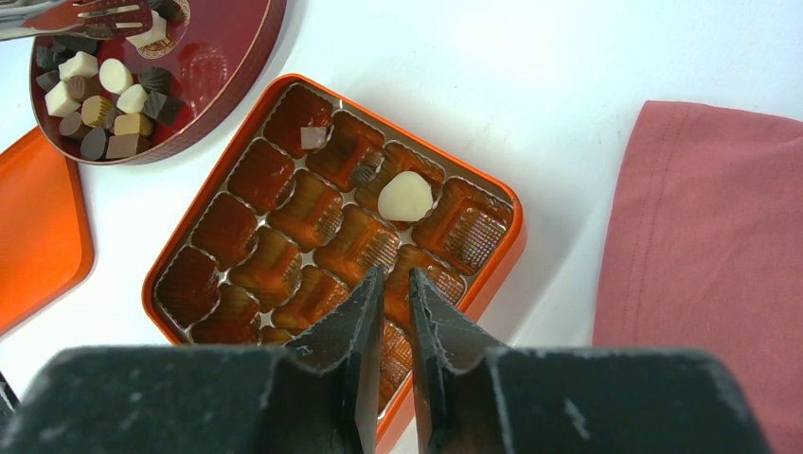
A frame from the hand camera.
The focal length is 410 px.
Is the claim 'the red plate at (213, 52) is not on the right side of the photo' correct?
yes

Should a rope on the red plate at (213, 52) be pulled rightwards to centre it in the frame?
yes

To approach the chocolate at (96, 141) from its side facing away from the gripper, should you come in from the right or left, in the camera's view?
left

